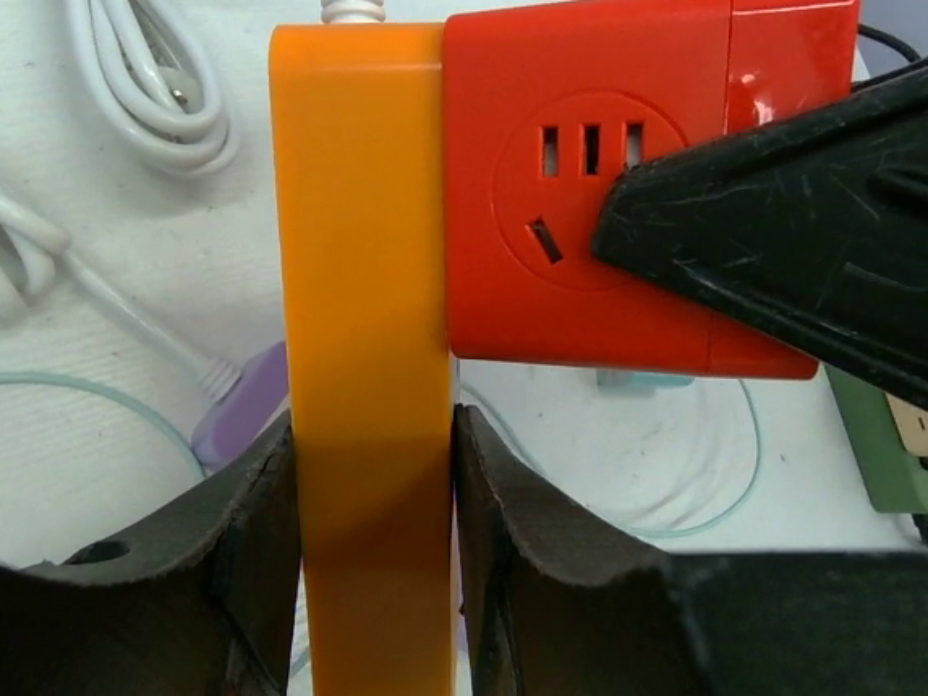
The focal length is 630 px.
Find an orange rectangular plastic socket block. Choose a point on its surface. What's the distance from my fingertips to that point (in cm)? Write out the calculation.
Where the fingertips would meet: pixel (385, 417), depth ≈ 14.8 cm
Orange rectangular plastic socket block: pixel (353, 89), depth ≈ 10.4 cm
Ahead = object depth − fingertip depth = 10.4 − 14.8 = -4.4 cm
Right of the fingertips ≈ -0.3 cm
Down from the fingertips ≈ -6.1 cm
Straight-line distance = √(ahead² + right² + down²) = √((-4.4)² + (-0.3)² + (-6.1)²) = 7.5 cm
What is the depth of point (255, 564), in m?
0.084
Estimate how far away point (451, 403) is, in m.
0.125
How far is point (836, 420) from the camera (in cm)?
40.5
